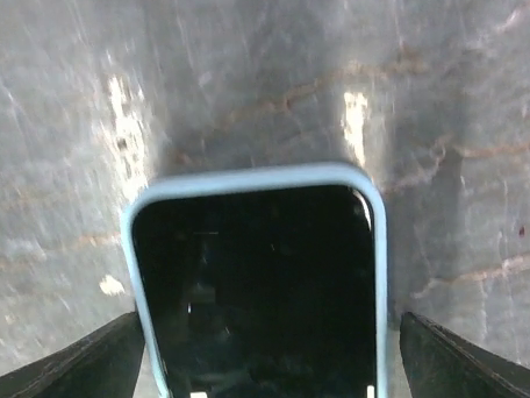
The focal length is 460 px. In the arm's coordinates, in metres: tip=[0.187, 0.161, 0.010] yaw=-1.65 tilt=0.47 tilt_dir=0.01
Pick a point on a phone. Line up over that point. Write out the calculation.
Phone: at (259, 264)
Spot straight below the gripper: (270, 324)
Offset right in the picture ≈ -0.003 m
Offset up in the picture ≈ 0.023 m
Picture right, in the arm's axes = (cos(yaw), sin(yaw)) = (cos(-1.65), sin(-1.65)) = (-0.079, -0.997)
Picture up, in the arm's axes = (-sin(yaw), cos(yaw)) = (0.997, -0.079)
Move = offset right · picture right + offset up · picture up = -0.003 · (-0.079, -0.997) + 0.023 · (0.997, -0.079) = (0.023, 0.001) m
Goal = tip + move = (0.187, 0.161) + (0.023, 0.001) = (0.210, 0.162) m
Length of the move = √(0.023² + 0.001²) = 0.023 m
Already lined up (within 0.02 m)? 0.023 ≥ 0.02, so no
